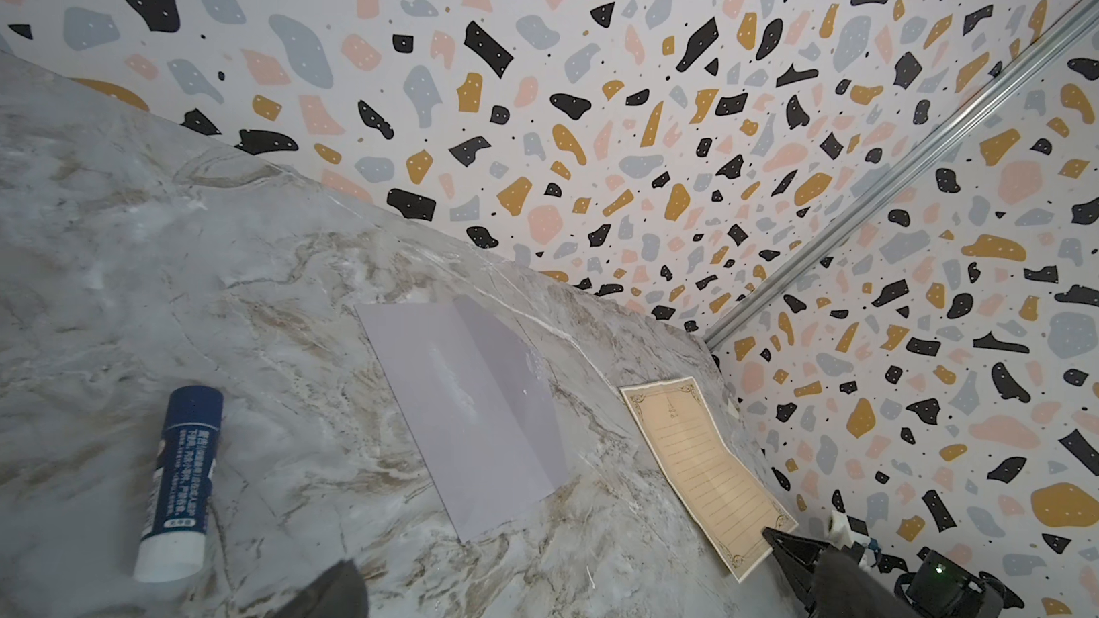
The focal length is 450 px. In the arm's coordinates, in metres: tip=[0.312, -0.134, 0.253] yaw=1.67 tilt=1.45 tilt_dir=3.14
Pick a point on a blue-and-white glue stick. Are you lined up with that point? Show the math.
Blue-and-white glue stick: at (177, 483)
Where the gripper would land, going straight down: below the picture
Gap right in the picture ≈ -0.105 m
Gap up in the picture ≈ 0.104 m
Picture right, in the arm's axes = (cos(yaw), sin(yaw)) = (cos(1.67), sin(1.67)) = (-0.099, 0.995)
Picture up, in the arm's axes = (-sin(yaw), cos(yaw)) = (-0.995, -0.099)
Move = gap right · picture right + gap up · picture up = -0.105 · (-0.099, 0.995) + 0.104 · (-0.995, -0.099) = (-0.093, -0.115) m
Goal = tip + move = (0.312, -0.134) + (-0.093, -0.115) = (0.219, -0.249) m
Length of the move = √((-0.093)² + (-0.115)²) = 0.148 m
Lined up (within 0.02 m)? 0.148 ≥ 0.02, so no
